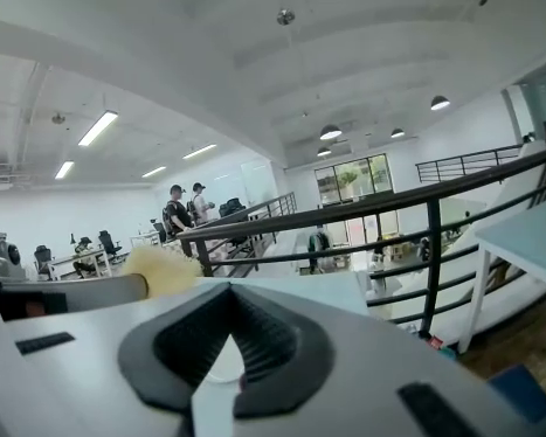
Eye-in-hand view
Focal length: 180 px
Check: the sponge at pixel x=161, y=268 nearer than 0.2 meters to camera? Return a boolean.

true

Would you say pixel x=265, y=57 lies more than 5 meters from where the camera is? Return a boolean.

false

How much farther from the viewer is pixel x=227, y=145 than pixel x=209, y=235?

approximately 3.86 meters

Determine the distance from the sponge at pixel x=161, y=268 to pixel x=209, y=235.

approximately 0.97 meters

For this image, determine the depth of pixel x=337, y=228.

approximately 6.18 meters

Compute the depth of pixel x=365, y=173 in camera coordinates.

approximately 5.65 meters

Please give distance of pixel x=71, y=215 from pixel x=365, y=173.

approximately 8.77 meters

